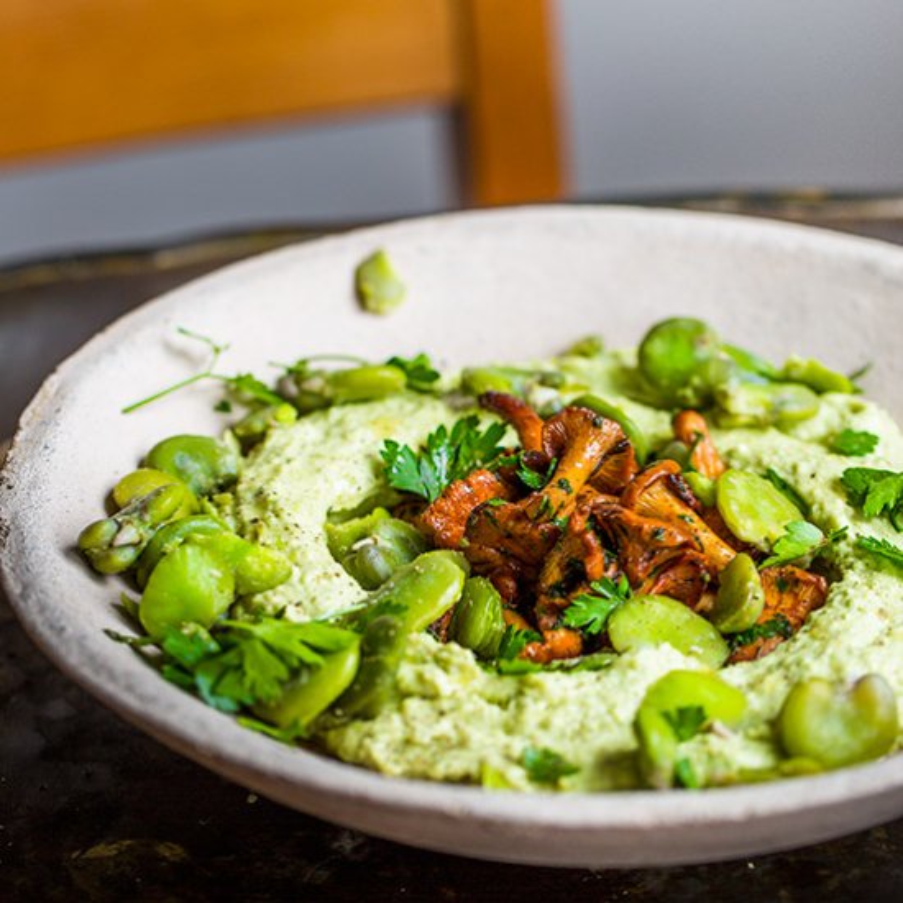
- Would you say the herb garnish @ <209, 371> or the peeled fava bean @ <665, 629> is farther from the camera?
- The herb garnish.
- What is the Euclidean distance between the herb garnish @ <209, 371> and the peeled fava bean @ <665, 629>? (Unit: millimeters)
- Roughly 137 mm.
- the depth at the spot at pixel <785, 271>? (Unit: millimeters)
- Roughly 546 mm.
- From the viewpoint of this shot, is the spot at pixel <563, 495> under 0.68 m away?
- Yes.
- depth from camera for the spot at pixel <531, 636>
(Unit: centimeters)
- Roughly 43.0 cm.
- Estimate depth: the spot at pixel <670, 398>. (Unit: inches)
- Roughly 20.1 in.
